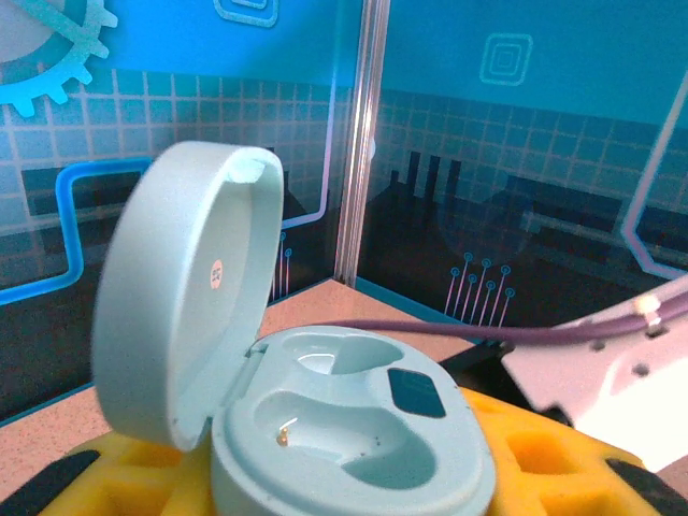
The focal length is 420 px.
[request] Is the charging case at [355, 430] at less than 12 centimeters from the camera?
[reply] Yep
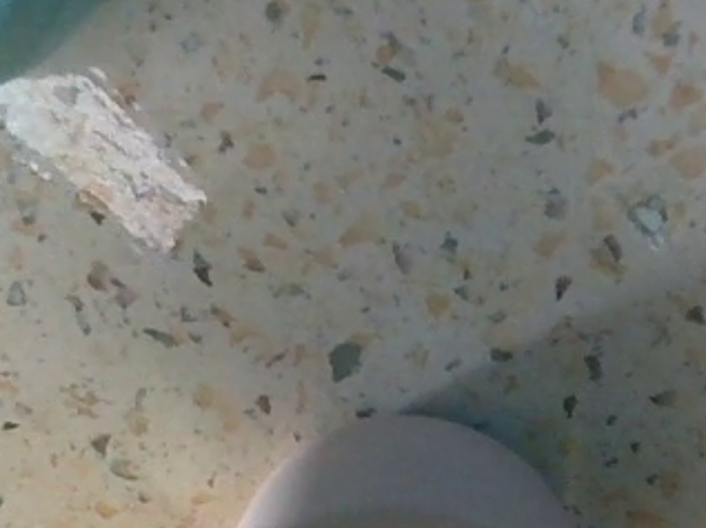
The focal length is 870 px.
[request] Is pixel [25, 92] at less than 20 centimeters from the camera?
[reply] Yep
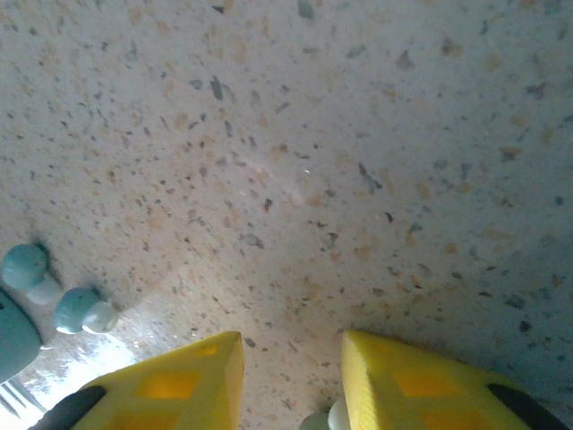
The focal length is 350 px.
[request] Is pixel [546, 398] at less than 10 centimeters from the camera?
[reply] Yep
